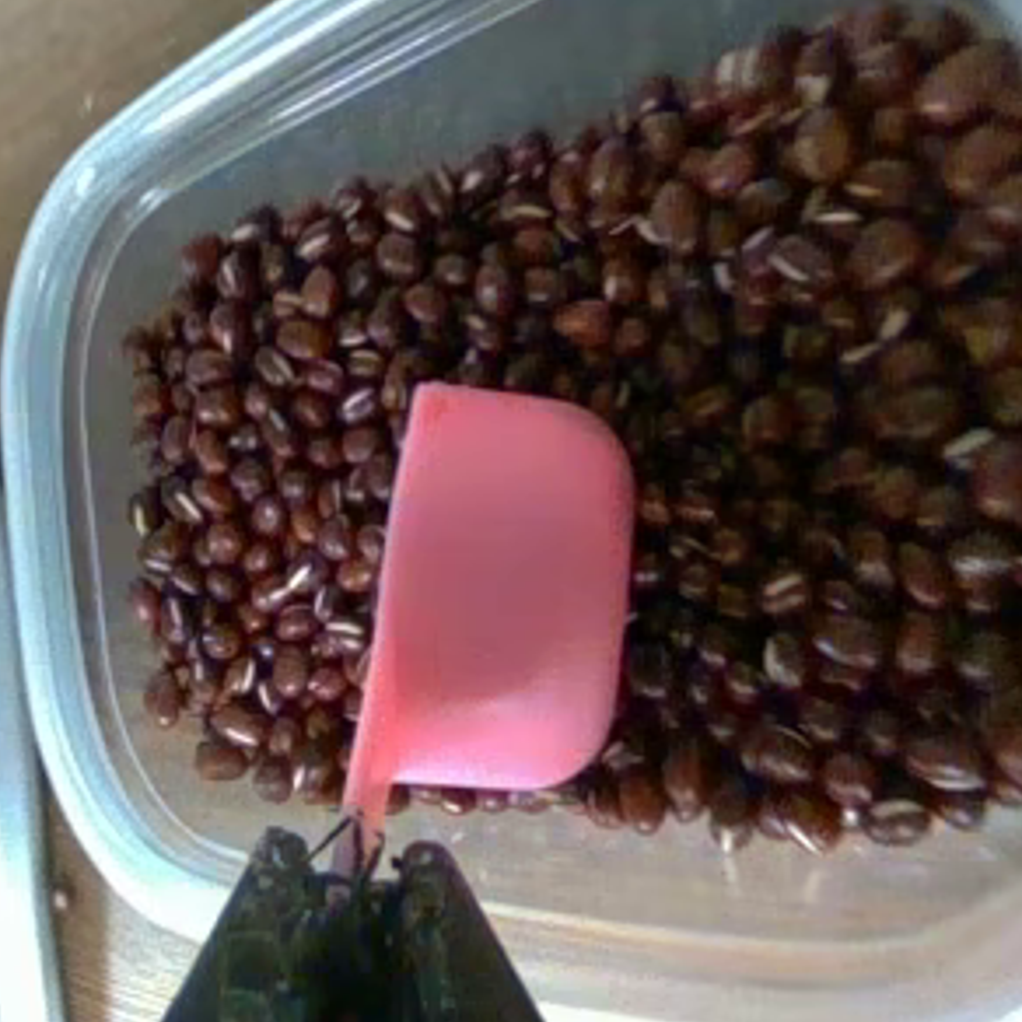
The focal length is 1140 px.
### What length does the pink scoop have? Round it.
4 cm

